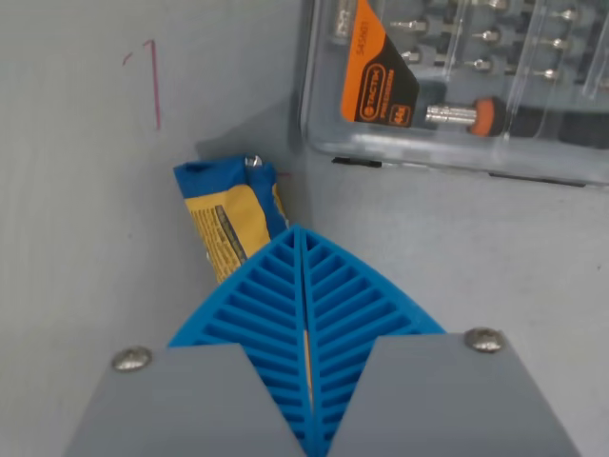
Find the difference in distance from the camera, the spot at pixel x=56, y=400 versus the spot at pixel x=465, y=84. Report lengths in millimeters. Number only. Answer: 82
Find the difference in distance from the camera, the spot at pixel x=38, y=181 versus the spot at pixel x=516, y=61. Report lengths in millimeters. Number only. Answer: 38
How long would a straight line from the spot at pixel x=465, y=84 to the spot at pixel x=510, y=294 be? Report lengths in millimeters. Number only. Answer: 112
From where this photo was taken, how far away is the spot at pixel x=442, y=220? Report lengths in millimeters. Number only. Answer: 242
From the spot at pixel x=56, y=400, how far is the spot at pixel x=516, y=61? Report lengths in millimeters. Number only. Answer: 268
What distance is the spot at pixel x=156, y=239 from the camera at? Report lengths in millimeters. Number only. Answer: 245
